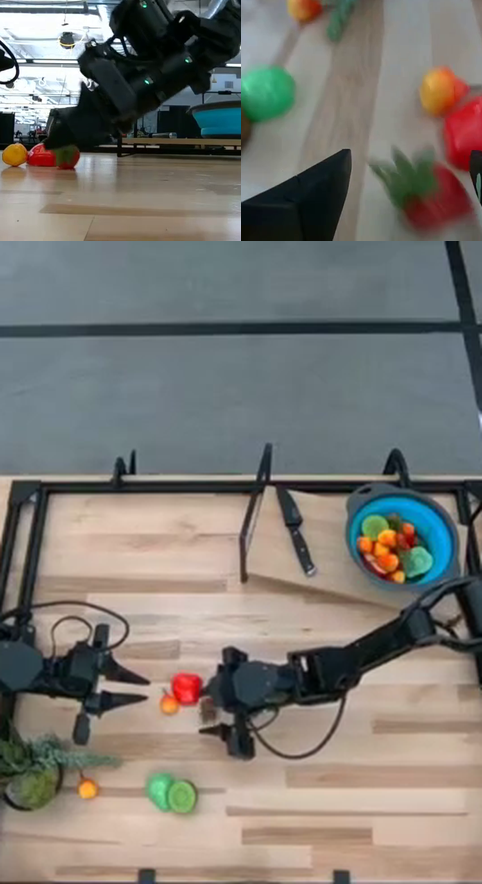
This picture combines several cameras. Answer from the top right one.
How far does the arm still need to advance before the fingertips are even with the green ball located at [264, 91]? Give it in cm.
6.0
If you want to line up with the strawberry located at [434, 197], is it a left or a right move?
right
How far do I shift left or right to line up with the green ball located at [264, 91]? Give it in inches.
left 4.1
